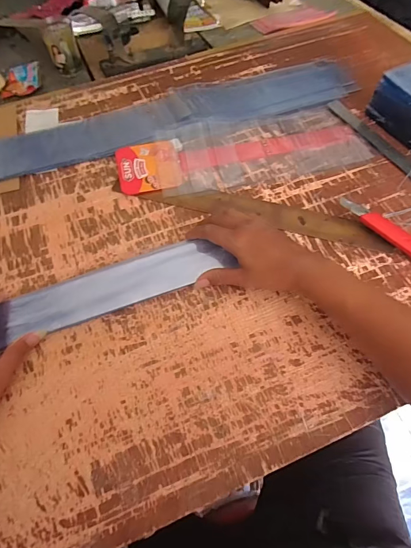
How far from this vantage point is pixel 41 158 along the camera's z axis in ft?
1.974

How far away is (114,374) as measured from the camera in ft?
1.343

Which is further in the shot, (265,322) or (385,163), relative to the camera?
(385,163)

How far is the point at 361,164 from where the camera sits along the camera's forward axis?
1.902ft

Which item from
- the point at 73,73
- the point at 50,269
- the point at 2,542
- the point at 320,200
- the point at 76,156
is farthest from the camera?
the point at 73,73

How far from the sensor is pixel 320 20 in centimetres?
83.8

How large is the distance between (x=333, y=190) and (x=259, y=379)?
33.0cm

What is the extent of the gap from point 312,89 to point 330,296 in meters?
0.503

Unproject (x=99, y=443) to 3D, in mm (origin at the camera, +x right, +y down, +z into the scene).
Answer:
(-120, 191, 374)

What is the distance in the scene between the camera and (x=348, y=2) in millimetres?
930

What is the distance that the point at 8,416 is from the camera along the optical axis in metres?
0.389

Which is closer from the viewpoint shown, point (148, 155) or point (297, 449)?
point (297, 449)

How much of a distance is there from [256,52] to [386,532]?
920mm

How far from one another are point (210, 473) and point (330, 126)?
23.30 inches

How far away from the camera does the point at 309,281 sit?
39.7 cm

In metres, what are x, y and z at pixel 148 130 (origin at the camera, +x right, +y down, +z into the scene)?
(-0.102, -0.256, 0.613)

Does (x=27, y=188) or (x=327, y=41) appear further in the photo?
(x=327, y=41)

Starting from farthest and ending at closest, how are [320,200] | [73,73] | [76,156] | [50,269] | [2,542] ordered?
1. [73,73]
2. [76,156]
3. [320,200]
4. [50,269]
5. [2,542]

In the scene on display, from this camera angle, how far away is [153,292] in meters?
0.462

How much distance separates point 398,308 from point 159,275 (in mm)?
286

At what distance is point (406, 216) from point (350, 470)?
0.403 meters

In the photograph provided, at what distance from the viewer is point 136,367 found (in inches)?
16.28

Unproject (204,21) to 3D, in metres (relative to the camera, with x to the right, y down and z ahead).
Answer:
(-0.004, -0.661, 0.907)
